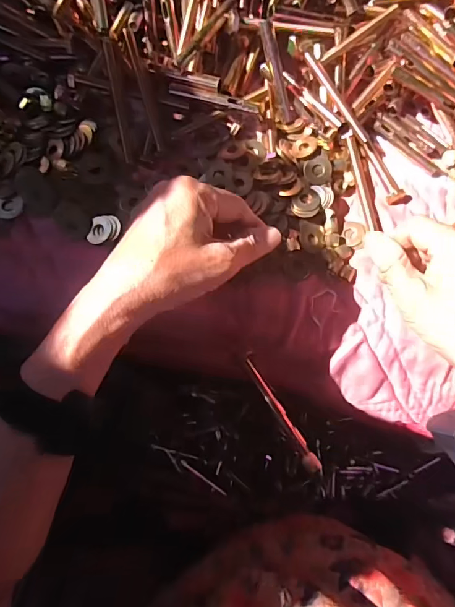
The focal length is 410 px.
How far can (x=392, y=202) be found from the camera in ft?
1.20

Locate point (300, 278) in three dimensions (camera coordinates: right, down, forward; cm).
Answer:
(6.4, -2.2, 35.0)

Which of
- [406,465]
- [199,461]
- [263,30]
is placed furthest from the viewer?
[406,465]

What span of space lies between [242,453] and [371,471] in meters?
0.26

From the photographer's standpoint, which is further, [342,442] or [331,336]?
[342,442]

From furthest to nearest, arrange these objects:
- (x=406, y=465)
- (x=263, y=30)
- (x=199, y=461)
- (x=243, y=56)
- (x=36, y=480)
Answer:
(x=406, y=465)
(x=199, y=461)
(x=243, y=56)
(x=263, y=30)
(x=36, y=480)

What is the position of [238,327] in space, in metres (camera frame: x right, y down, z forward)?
(0.010, 0.020, 0.349)

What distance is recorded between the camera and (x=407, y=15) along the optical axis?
1.233 ft

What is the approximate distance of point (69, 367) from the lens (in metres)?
0.23

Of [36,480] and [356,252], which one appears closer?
[36,480]

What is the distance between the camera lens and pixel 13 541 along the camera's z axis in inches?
9.41

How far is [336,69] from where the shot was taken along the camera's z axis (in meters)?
0.38

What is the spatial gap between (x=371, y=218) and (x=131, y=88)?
244mm

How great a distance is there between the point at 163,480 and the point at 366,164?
341 millimetres

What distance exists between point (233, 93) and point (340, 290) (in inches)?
8.21

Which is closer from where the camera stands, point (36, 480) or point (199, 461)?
point (36, 480)

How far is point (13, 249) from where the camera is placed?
1.114 feet

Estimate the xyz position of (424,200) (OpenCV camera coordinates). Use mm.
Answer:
(182, -95, 366)

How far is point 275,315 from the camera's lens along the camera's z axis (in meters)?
0.35

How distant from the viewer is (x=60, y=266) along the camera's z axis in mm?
339

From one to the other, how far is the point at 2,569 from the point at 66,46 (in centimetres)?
40.0

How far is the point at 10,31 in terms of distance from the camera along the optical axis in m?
0.37

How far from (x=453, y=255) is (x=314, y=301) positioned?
0.12 m
